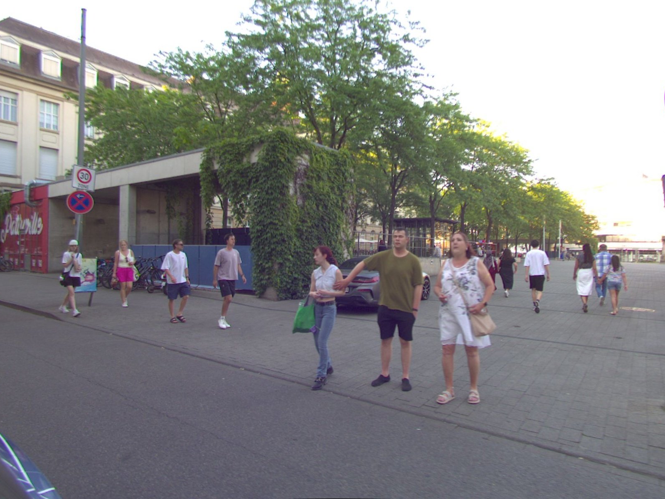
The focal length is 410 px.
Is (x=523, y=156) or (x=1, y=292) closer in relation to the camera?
(x=1, y=292)

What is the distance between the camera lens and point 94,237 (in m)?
25.8

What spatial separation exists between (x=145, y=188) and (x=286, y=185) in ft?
28.7

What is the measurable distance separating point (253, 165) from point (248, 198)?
1113mm

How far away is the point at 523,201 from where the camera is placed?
39.8 metres

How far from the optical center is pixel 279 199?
41.1 feet

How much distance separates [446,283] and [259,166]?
931 centimetres

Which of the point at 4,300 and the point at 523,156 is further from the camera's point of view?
the point at 523,156

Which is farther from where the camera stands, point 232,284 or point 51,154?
point 51,154

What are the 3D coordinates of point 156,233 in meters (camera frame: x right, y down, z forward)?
(-8.34, -0.73, 19.85)

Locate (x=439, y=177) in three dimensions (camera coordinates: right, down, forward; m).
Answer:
(6.29, -4.08, 24.01)

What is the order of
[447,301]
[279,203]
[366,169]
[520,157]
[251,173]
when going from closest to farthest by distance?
[447,301]
[279,203]
[251,173]
[366,169]
[520,157]

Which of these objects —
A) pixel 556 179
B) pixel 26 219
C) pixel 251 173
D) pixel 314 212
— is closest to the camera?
pixel 314 212

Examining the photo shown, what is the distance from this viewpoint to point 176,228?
67.8ft

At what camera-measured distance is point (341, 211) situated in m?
15.1

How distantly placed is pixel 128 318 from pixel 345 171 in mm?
8663

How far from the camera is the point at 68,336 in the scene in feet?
25.6

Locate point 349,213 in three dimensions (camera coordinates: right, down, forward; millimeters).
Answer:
(642, -1314, 15537)

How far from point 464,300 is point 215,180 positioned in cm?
1298

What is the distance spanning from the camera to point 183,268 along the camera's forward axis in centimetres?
949

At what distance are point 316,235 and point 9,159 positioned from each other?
40187 mm

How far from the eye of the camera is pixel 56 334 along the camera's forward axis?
790 centimetres

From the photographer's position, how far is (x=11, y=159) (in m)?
39.7
